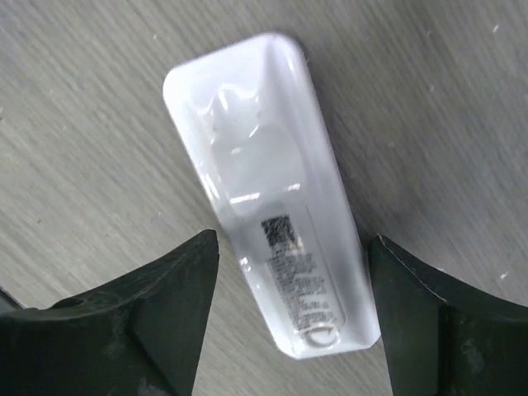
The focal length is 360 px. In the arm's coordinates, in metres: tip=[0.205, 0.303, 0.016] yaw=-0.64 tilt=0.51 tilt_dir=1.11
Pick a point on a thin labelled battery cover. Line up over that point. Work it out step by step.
Thin labelled battery cover: pixel (240, 99)
Going straight down, the gripper lands at: (292, 239)
Gap right in the picture ≈ -0.015 m
Gap up in the picture ≈ 0.059 m
Picture right, in the arm's axes = (cos(yaw), sin(yaw)) = (cos(-0.64), sin(-0.64)) = (0.802, -0.597)
Picture up, in the arm's axes = (-sin(yaw), cos(yaw)) = (0.597, 0.802)
Move = gap right × picture right + gap up × picture up = -0.015 × (0.802, -0.597) + 0.059 × (0.597, 0.802) = (0.023, 0.056) m
New position = tip + move = (0.205, 0.303) + (0.023, 0.056) = (0.228, 0.359) m
Length of the move = √(0.023² + 0.056²) = 0.061 m
Lined up already (within 0.02 m)? 0.061 ≥ 0.02, so no
